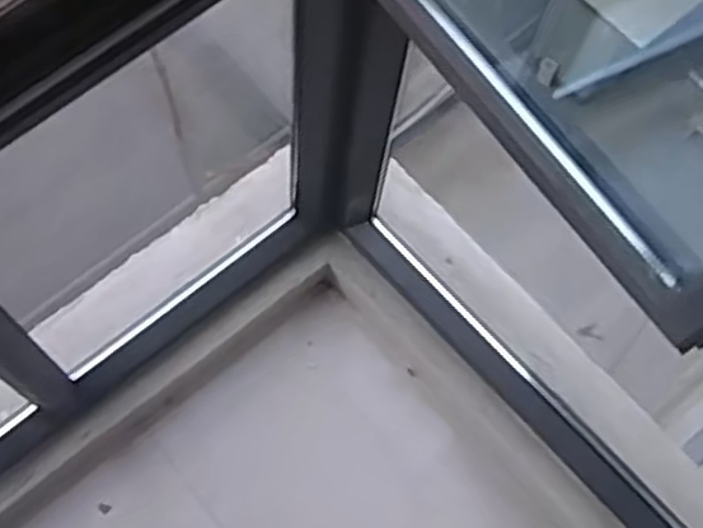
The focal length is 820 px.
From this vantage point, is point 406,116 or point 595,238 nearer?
point 595,238

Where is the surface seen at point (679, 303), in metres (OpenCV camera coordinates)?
(0.261, 0.033, 0.684)

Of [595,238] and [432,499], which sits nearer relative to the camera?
[595,238]

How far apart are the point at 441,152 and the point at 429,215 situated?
0.734 m

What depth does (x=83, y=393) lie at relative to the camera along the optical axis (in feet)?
5.011

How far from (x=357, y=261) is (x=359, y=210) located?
0.112 m

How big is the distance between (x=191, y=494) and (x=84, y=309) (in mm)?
465

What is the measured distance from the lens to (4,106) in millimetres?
816

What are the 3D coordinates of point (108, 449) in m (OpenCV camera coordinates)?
(-0.486, 0.372, 1.579)

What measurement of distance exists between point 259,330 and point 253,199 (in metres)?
0.285

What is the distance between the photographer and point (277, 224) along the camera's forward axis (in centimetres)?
161.0

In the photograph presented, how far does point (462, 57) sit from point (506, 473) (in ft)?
3.397

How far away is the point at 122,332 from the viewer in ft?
5.072

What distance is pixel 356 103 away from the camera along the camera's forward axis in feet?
4.166

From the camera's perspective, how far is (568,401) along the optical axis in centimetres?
162.9

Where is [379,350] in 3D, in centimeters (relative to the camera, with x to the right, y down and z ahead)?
(5.6, 17.7, 167.5)

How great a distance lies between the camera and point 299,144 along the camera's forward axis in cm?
138.4

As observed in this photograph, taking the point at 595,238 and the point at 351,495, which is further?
the point at 351,495

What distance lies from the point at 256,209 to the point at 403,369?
45.7cm

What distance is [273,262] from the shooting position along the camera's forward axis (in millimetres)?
1635

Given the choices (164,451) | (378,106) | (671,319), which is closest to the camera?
(671,319)

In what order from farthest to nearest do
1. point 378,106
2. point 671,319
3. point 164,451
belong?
point 164,451
point 378,106
point 671,319

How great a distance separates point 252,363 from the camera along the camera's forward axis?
1.669m
